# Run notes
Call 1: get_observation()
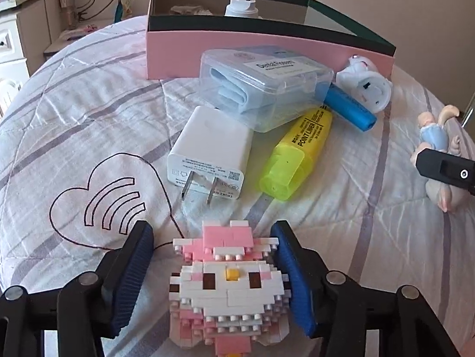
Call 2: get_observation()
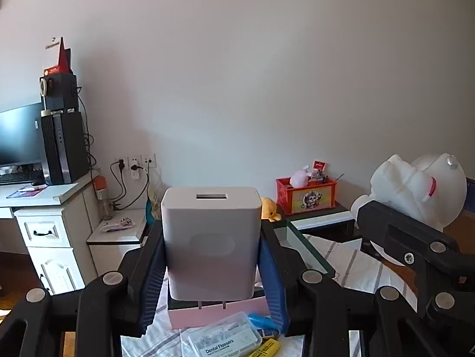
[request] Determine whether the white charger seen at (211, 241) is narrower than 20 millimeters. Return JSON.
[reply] {"result": false}
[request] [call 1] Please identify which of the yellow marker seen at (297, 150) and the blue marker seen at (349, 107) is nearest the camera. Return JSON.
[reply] {"result": "yellow marker"}
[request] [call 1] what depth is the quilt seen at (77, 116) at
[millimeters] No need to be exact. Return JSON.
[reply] {"result_mm": 175}
